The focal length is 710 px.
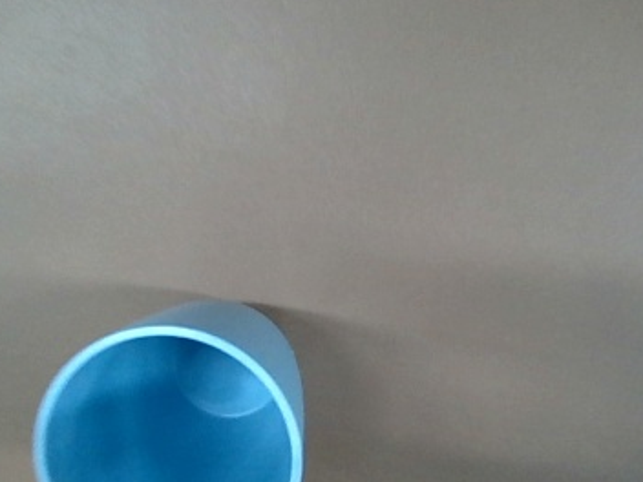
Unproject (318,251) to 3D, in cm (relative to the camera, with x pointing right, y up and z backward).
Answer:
(-0.1, -0.5, -29.4)

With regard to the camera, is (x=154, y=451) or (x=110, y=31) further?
(x=110, y=31)

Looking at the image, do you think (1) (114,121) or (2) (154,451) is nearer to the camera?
(2) (154,451)

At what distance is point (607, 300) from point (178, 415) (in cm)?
18.4

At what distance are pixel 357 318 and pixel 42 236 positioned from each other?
0.449 feet

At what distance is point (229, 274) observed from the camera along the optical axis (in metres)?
0.30

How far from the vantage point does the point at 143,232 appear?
11.67 inches

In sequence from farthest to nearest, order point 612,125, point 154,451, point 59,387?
point 612,125
point 154,451
point 59,387

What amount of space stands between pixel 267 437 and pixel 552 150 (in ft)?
0.53

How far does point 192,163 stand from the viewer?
0.29 meters

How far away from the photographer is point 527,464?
300 mm

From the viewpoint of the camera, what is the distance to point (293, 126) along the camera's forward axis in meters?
0.29

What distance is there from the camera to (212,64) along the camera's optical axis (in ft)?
0.95

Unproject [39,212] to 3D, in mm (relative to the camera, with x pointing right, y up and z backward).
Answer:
(-119, 12, -297)

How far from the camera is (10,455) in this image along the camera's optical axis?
1.012 feet

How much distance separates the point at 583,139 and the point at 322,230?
0.11 m

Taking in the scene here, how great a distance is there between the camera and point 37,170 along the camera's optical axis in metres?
0.29

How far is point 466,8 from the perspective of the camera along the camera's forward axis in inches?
11.13

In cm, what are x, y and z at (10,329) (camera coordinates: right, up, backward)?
(-13.6, -3.9, -30.3)

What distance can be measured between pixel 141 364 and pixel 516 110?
178 millimetres

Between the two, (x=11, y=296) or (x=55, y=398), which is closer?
(x=55, y=398)

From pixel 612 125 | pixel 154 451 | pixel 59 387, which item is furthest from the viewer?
pixel 612 125

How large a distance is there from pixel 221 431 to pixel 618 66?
0.22m
